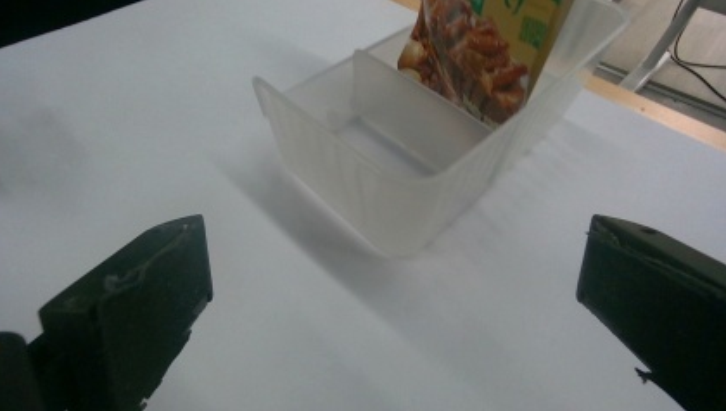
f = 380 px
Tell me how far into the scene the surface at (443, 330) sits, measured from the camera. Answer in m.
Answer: Approximately 0.217 m.
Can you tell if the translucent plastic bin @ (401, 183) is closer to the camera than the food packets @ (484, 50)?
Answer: Yes.
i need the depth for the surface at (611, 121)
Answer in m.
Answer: Approximately 0.324 m.
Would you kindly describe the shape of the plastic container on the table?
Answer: Roughly rectangular with an open top
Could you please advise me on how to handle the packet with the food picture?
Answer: Grip it gently to avoid crushing it
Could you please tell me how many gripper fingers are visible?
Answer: Two gripper fingers
